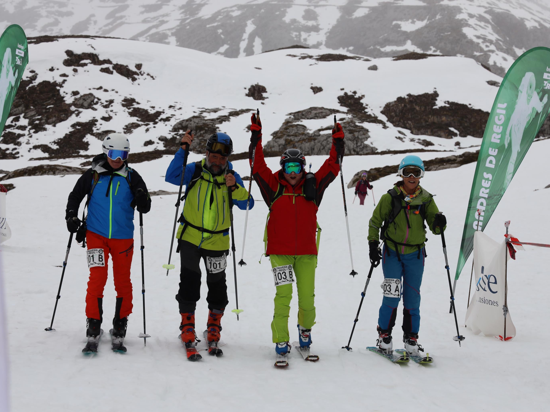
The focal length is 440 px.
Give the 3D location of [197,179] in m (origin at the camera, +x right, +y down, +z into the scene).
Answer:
(-0.92, -0.31, 5.17)

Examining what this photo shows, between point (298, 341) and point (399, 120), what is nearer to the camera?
point (298, 341)

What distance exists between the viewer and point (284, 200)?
5.19m

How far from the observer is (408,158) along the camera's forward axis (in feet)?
17.5

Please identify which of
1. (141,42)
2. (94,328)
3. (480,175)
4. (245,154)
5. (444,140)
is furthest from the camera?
(141,42)

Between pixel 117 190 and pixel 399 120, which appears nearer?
pixel 117 190

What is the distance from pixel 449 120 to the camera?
53.1 metres

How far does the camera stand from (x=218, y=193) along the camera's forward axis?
5.15 meters

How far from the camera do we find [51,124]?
51265mm

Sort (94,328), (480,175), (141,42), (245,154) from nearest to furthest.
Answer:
(94,328) < (480,175) < (245,154) < (141,42)

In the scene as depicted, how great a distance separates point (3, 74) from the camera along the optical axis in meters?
7.82

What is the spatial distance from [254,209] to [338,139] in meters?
12.3

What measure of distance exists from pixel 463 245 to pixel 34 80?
62318 millimetres

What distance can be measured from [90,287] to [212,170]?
189cm

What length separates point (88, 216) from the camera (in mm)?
4985

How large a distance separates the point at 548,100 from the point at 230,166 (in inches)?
198

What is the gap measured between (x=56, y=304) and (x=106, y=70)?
60693 mm

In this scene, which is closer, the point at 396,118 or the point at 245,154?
the point at 245,154

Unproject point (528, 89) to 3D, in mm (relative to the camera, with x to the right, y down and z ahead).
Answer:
(4029, -1847, 6815)

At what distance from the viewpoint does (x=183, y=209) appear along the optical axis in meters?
5.16

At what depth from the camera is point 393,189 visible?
5460 millimetres

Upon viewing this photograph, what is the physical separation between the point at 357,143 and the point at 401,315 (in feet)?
125

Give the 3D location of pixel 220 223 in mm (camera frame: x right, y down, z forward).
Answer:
(-635, 208, 5111)
